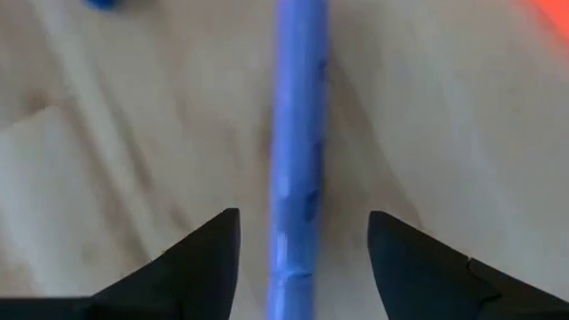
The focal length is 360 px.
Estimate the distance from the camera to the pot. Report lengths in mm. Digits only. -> Pot not visible.
Range to point column 241, row 90, in mm? Digits only. -> 131
